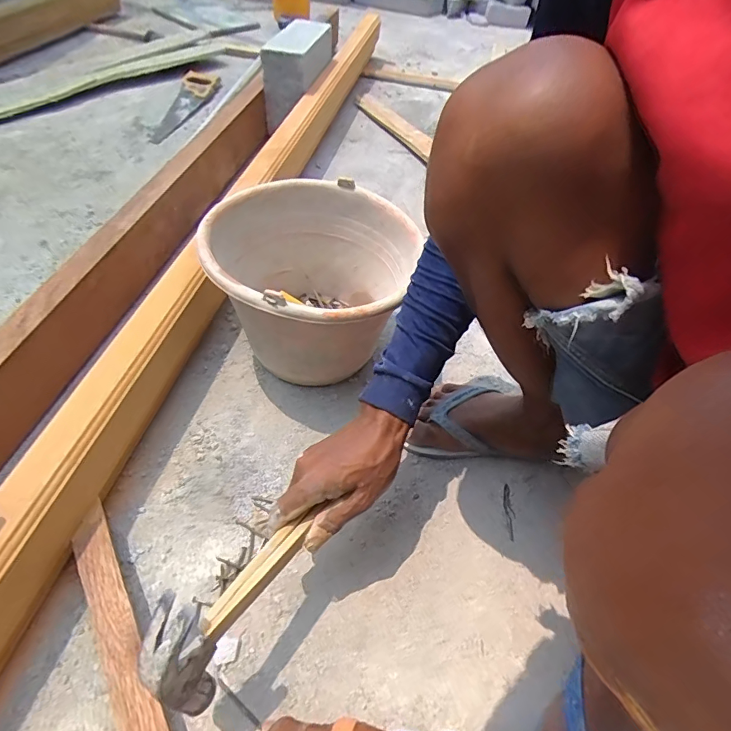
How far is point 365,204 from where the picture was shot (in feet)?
2.06

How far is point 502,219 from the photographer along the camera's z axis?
250 mm

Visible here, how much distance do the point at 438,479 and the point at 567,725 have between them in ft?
0.86

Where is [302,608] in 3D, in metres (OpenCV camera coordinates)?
(-0.067, 0.257, 0.466)

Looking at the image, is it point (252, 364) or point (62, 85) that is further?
point (62, 85)

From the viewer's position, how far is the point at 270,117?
1045 millimetres

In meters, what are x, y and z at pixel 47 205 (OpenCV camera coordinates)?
(-0.613, -0.308, 0.850)

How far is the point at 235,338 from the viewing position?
0.70 m

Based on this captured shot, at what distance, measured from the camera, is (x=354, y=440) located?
0.42 metres

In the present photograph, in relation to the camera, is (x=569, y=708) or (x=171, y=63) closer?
(x=569, y=708)

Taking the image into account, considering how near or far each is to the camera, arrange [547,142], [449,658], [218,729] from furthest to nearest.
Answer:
[449,658] → [218,729] → [547,142]

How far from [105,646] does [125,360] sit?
28.5cm

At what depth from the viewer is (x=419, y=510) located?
0.55 m

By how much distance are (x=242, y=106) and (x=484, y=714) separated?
109.6cm

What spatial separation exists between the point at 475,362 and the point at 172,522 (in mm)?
483

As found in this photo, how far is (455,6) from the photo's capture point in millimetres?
1910

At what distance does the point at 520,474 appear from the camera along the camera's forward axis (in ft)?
1.91

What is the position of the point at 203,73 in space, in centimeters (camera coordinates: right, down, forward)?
(-46.2, -83.4, 126.1)

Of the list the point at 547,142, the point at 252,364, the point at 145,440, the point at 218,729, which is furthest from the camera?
the point at 252,364

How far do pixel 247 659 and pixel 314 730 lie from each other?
0.357ft

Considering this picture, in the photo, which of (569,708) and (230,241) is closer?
(569,708)

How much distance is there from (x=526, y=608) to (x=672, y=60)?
0.50 m

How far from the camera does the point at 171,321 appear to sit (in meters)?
0.56
